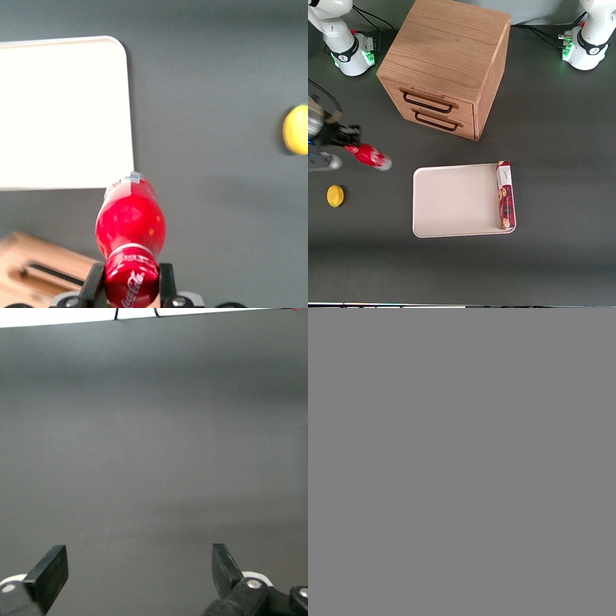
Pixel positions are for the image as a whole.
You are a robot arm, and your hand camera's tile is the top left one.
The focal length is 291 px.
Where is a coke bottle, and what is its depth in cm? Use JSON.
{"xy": [131, 225], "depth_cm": 17.3}
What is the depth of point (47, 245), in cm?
59.9
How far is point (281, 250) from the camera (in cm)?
57.1
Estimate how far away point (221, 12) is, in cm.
47.4
